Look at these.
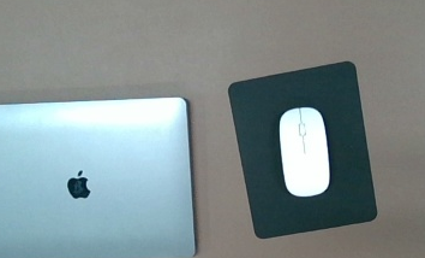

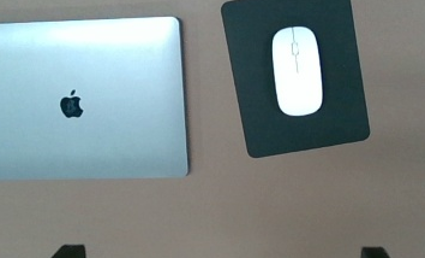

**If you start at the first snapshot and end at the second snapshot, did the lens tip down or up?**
down

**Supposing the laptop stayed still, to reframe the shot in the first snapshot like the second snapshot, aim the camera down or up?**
down

